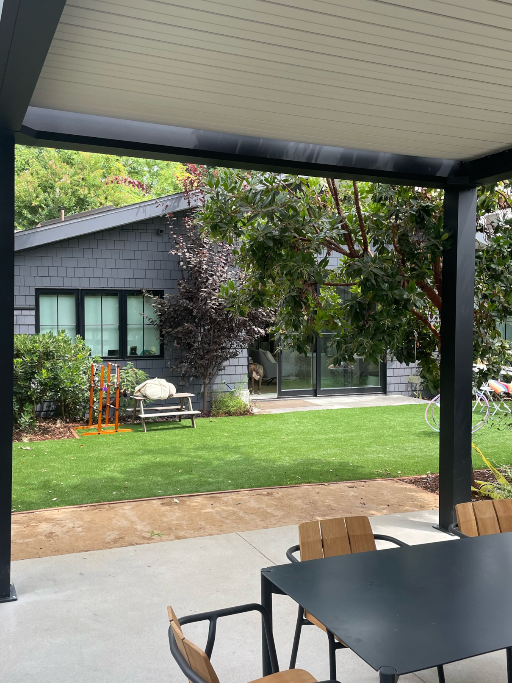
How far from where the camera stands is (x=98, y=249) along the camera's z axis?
37.1ft

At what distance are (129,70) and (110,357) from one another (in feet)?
28.5

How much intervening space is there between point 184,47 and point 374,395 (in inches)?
468

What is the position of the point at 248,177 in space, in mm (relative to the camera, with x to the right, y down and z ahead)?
(-74, -1579, 6136)

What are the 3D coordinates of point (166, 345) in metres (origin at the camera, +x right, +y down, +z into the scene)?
(-1.65, 0.07, 11.79)

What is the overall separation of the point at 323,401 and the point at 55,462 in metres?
6.54

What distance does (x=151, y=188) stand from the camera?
32.0 meters

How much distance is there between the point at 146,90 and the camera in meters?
3.54

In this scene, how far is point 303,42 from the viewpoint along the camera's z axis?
9.76ft

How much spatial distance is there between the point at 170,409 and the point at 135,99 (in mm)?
7728

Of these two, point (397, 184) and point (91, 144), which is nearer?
point (91, 144)

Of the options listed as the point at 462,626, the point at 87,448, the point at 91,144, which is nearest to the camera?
the point at 462,626

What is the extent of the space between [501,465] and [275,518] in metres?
3.28

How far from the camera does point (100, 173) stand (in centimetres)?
2866

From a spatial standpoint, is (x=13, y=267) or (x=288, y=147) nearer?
(x=13, y=267)

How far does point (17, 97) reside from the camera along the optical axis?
10.4ft

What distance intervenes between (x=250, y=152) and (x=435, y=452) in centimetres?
552

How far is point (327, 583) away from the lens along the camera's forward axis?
2461mm

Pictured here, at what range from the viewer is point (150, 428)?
10206 millimetres

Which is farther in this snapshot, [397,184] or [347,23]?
[397,184]

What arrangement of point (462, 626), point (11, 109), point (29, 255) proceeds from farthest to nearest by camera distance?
point (29, 255) > point (11, 109) > point (462, 626)

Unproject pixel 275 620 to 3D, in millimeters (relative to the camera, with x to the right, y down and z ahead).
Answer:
(114, 1600, 3724)

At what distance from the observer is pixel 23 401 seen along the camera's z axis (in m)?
9.71
